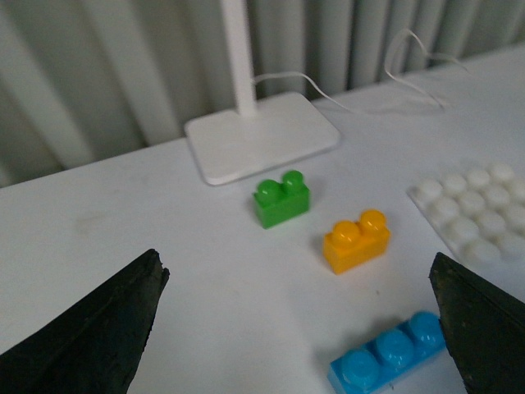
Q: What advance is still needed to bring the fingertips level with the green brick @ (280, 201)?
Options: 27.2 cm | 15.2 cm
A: 27.2 cm
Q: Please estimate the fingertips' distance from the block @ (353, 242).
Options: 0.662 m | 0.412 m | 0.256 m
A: 0.256 m
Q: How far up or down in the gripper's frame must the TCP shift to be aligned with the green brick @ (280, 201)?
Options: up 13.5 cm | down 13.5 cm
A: down 13.5 cm
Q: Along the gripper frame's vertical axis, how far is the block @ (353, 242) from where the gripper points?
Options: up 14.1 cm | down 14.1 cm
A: down 14.1 cm
